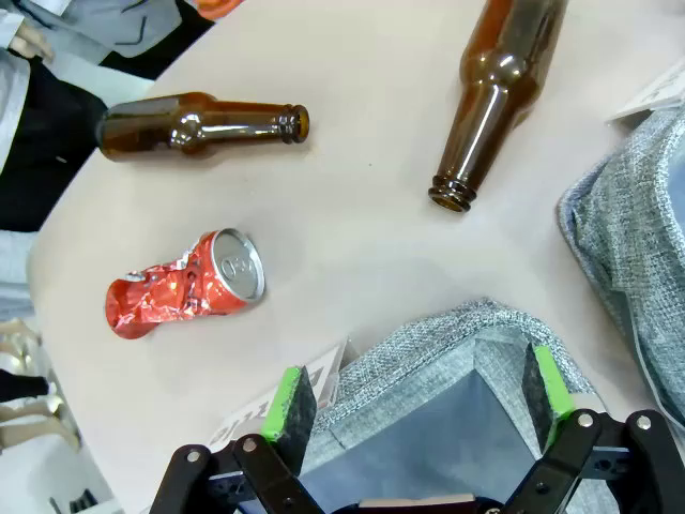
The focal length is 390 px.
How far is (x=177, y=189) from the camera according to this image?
29.8 centimetres

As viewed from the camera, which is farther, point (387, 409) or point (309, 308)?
point (309, 308)

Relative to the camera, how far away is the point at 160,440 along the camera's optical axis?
28.3 centimetres

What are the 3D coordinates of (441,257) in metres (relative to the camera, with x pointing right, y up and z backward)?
(0.063, 0.003, -0.241)

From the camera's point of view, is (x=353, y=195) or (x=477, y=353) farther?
(x=353, y=195)

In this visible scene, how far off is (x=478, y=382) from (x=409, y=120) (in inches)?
6.98

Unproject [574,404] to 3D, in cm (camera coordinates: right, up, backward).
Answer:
(6.8, -4.2, -9.5)

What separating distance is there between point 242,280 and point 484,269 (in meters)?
0.160

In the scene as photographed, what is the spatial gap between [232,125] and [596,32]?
29.5 centimetres

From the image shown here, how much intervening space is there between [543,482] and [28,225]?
0.606m

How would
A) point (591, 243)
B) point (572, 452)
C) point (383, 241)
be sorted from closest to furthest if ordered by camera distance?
point (572, 452), point (591, 243), point (383, 241)

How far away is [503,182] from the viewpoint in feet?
0.769

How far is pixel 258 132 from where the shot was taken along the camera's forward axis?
25.5cm

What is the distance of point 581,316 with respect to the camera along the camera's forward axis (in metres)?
0.213

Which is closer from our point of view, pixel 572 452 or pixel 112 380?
pixel 572 452

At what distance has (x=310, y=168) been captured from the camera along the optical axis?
26.9 cm

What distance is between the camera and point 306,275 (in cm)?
26.3

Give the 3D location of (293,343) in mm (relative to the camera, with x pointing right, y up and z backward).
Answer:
(-33, -55, -260)

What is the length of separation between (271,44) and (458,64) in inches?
6.14

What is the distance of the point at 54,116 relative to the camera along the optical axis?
425 millimetres

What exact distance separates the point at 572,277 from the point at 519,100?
0.378 ft

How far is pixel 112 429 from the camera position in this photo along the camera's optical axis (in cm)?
29.8

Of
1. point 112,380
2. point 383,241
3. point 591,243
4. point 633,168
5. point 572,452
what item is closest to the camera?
point 572,452
